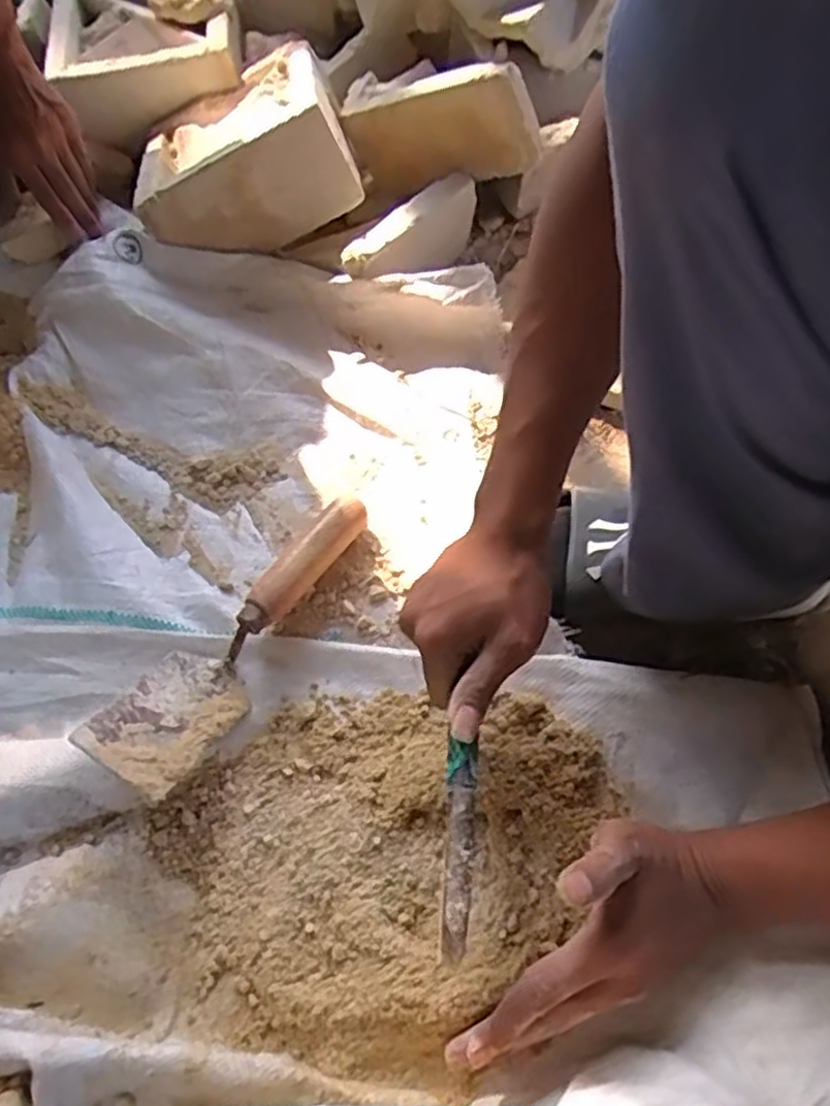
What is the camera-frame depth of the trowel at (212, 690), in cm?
51.3
